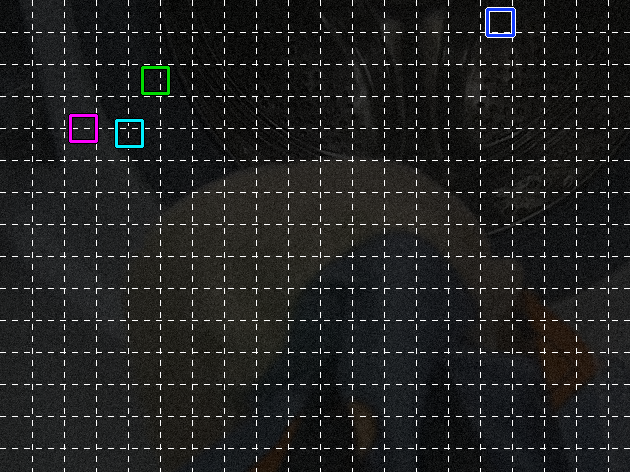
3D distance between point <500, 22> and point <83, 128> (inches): 17.0
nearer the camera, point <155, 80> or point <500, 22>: point <155, 80>
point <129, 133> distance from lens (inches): 11.6
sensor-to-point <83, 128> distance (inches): 11.6
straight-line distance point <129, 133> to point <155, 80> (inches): 1.2
